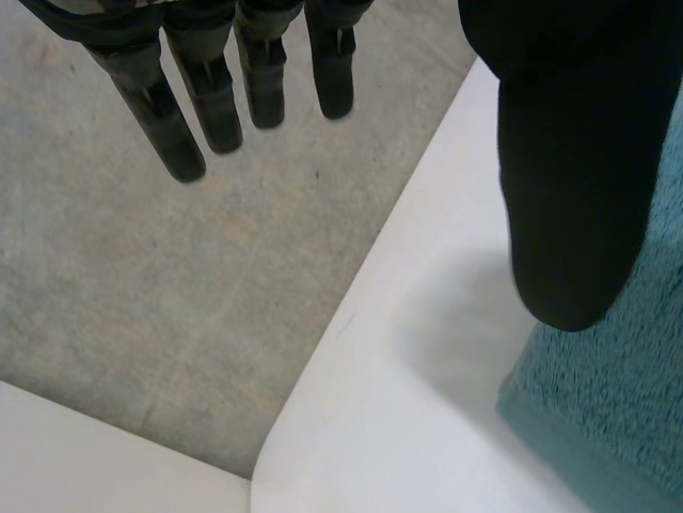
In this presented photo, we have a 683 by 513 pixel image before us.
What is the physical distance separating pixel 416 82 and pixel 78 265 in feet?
1.44

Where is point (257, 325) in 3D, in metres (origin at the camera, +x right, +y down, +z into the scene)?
(-0.100, 0.077, 0.493)

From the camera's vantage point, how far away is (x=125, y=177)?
44.9 cm

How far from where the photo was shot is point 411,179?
507 millimetres

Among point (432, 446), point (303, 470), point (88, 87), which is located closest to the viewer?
point (432, 446)

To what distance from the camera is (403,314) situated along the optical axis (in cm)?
34.2

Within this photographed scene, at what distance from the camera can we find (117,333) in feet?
1.52

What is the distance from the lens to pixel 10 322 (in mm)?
439

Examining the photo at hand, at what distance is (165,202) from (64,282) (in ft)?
0.45

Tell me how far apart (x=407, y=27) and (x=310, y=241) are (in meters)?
0.28

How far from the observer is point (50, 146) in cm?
43.1

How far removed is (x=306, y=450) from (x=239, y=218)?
0.26m

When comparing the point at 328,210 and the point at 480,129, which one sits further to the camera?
the point at 328,210

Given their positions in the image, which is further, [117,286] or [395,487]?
[117,286]

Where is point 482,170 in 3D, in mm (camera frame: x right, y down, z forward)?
(117, -74, 347)

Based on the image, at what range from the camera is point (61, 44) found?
1.391 feet

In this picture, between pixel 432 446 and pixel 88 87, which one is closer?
pixel 432 446

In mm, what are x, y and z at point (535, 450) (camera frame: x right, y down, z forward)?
(78, 77, 169)

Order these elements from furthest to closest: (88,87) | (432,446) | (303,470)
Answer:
(88,87)
(303,470)
(432,446)

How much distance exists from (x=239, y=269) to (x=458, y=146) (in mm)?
273

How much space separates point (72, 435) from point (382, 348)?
1.063ft

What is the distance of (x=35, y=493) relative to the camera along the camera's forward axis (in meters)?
0.33

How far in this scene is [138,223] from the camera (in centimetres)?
45.6
